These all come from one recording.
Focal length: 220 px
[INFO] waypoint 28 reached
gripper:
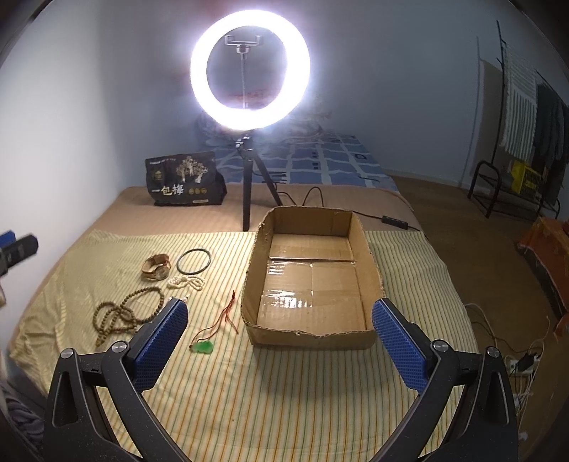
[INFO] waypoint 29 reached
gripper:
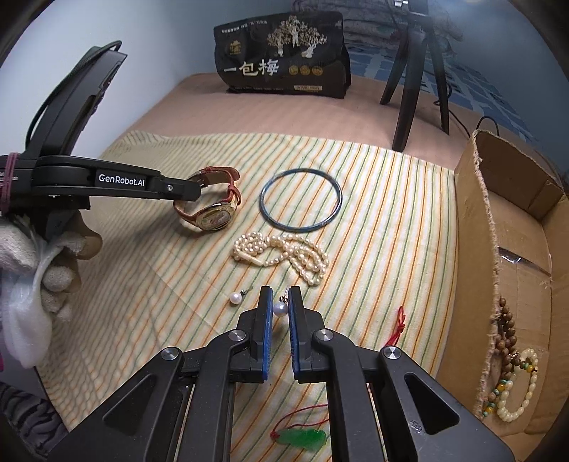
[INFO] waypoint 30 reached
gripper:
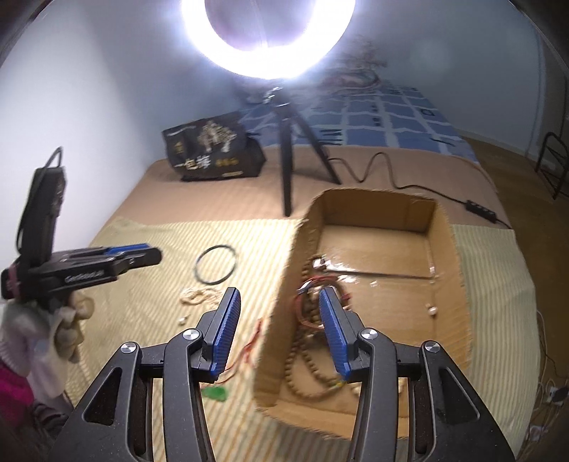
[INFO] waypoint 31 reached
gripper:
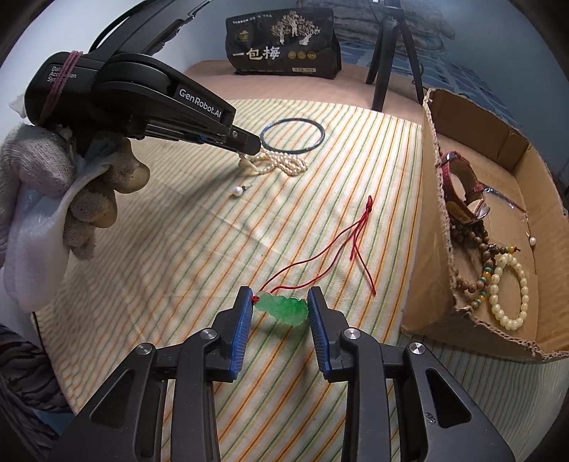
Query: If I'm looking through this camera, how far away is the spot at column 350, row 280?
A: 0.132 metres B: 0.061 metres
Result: A
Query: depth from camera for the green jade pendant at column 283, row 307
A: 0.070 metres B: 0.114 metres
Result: B
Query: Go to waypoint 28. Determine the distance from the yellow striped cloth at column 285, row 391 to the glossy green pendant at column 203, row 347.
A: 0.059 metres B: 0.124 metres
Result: B
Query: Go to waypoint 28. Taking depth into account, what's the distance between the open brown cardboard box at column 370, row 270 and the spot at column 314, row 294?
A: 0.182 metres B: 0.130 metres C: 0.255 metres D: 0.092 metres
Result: D
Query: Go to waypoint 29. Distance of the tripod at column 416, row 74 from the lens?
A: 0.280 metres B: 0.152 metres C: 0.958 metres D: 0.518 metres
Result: B
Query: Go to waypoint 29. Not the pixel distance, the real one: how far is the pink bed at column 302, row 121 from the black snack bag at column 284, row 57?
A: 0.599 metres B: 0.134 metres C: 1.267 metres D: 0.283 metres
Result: B
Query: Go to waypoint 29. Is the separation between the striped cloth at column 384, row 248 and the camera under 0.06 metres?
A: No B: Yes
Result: A
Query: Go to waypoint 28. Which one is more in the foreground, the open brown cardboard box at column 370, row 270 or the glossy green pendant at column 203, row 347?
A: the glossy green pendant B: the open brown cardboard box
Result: A
